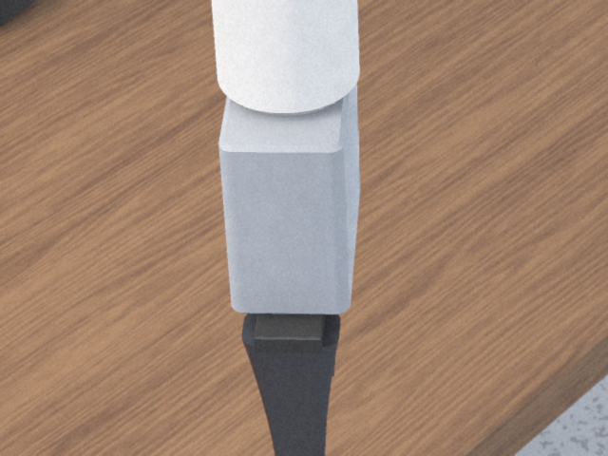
the surface at (x=109, y=161) → the surface at (x=447, y=197) length (mm) ... 158
depth to the surface at (x=109, y=161) (mm) ... 1028
the surface at (x=259, y=324) depth (mm) ... 649
farther from camera (the surface at (x=375, y=233) vs the surface at (x=275, y=443)) ... surface at (x=375, y=233)
depth at the surface at (x=248, y=53) (mm) ... 615
measured depth of the surface at (x=447, y=197) (mm) ... 1011
the surface at (x=248, y=53)–the surface at (x=259, y=324) distance (mm) ... 85
